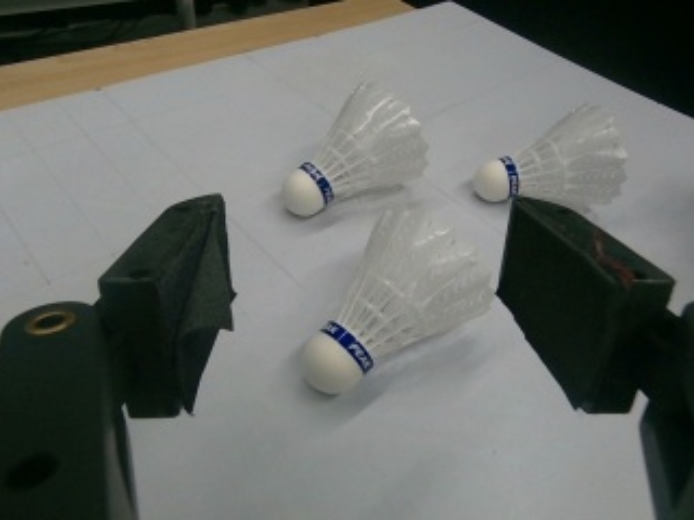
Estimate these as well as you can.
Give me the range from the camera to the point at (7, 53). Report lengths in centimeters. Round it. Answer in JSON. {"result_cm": 151}
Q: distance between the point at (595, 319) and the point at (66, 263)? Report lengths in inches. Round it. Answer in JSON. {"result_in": 9}
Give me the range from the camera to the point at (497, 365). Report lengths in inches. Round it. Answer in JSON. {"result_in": 8}
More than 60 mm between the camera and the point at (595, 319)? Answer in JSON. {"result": true}
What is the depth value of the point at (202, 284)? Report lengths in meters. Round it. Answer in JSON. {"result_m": 0.09}
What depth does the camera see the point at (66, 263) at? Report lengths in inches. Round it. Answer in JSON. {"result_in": 8}
